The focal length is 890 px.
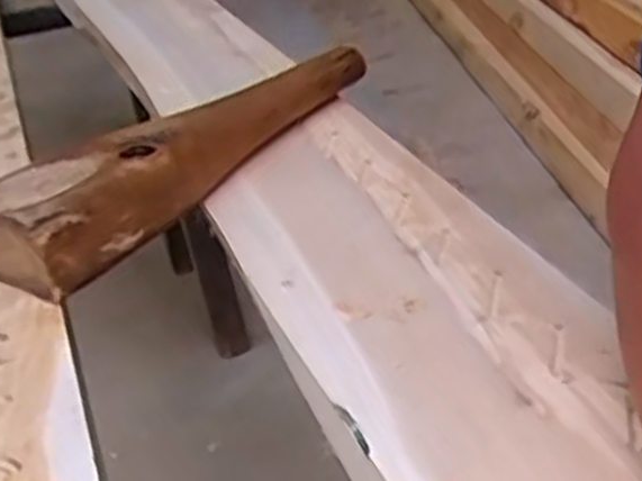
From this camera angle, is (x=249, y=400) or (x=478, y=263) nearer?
(x=478, y=263)

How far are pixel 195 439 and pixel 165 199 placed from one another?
30.94 inches

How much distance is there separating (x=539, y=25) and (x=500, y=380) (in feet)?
5.591

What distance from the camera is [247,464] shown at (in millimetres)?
1145

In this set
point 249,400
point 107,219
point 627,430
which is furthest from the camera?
point 249,400

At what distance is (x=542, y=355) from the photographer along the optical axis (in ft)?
1.190

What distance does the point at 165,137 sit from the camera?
18.71 inches

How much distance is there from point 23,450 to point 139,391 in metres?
0.983

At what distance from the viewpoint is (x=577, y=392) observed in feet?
1.126

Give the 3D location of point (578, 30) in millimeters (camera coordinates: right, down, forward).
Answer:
(514, -419, 1755)

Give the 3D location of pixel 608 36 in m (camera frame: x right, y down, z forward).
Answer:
(0.548, -0.389, 1.674)

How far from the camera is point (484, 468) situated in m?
0.315

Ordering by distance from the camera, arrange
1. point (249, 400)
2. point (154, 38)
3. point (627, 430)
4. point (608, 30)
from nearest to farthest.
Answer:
1. point (627, 430)
2. point (154, 38)
3. point (249, 400)
4. point (608, 30)

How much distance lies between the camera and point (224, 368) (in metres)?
1.304

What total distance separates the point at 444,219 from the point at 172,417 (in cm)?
83.6

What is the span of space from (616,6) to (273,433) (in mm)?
1099

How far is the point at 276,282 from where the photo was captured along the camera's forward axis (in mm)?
424

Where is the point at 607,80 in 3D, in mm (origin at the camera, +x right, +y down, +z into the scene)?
(523, -293, 1603)

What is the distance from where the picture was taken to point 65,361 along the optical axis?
1.280 ft

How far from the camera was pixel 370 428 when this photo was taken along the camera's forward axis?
13.30 inches

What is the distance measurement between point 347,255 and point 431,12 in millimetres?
2331

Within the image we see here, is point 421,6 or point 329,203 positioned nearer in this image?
point 329,203

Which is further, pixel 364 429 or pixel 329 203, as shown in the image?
pixel 329 203
